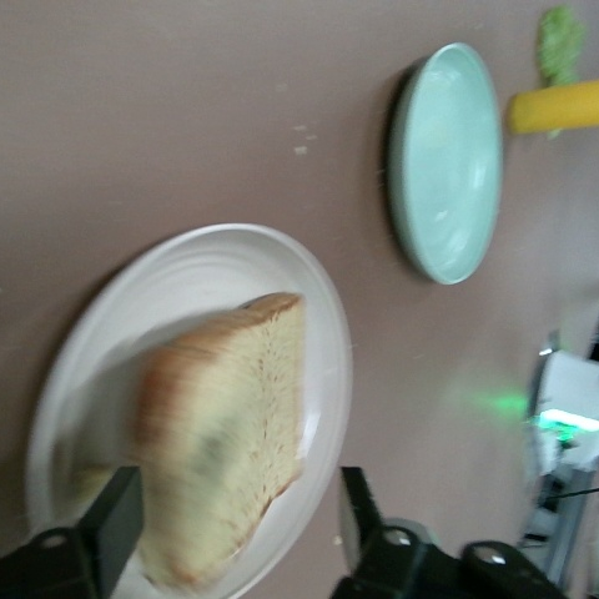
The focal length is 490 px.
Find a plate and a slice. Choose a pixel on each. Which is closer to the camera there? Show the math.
Plate: pixel (446, 136), depth ≈ 44.3 cm
Slice: pixel (219, 402), depth ≈ 21.8 cm
Comparison: 21.8 < 44.3
Answer: slice
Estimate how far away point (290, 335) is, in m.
0.28
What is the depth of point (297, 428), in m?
0.30
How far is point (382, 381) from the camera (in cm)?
41.5
